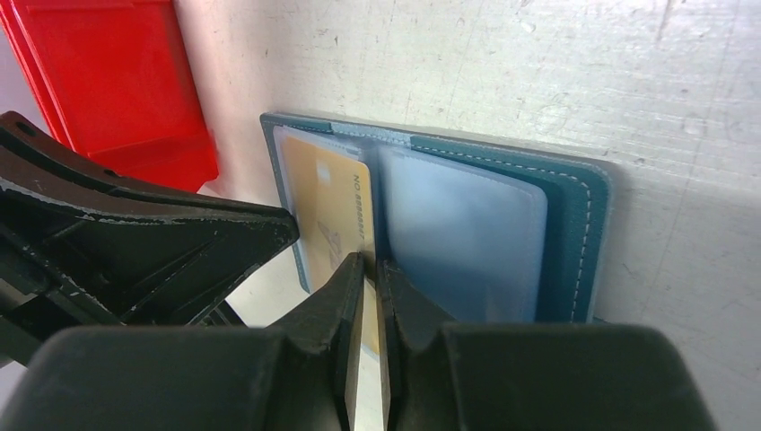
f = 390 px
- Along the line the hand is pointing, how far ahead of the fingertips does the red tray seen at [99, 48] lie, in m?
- approx. 0.131 meters
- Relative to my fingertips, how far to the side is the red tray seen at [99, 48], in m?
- 0.155 meters left
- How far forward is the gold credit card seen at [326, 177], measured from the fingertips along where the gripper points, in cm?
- approx. 2.9 centimeters
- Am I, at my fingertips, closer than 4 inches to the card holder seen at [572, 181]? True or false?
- true
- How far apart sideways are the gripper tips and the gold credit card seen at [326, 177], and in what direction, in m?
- 0.017 meters left
